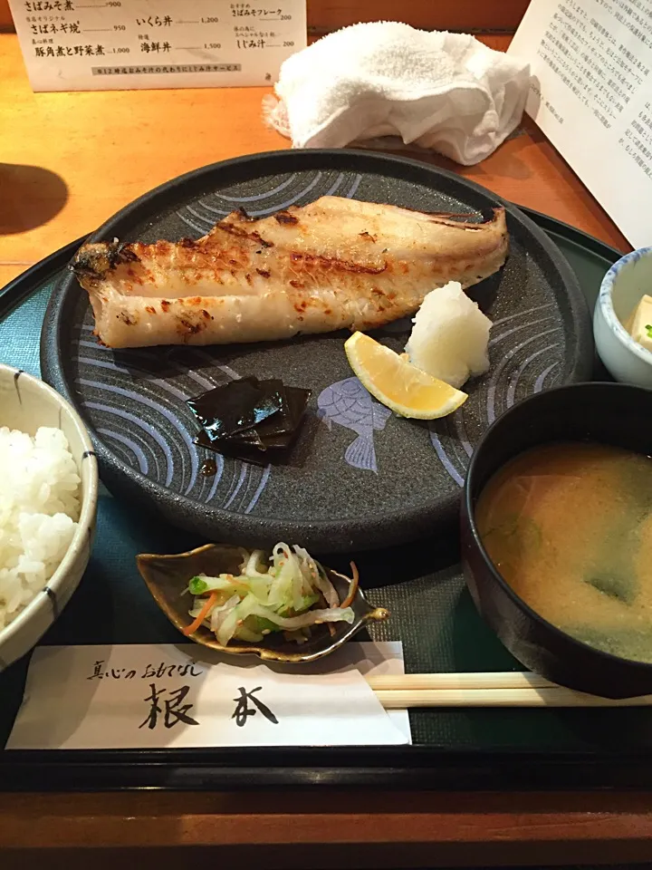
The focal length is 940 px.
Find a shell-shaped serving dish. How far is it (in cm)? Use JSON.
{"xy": [228, 562], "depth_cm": 39.4}
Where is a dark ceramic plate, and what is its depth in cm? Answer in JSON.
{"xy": [344, 426], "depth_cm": 44.8}
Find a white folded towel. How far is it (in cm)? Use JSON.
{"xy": [399, 91], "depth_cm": 59.4}
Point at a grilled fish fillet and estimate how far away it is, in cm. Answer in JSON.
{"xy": [286, 273], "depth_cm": 49.0}
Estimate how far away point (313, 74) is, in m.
0.609
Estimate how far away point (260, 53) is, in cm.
64.7
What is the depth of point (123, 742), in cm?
35.4
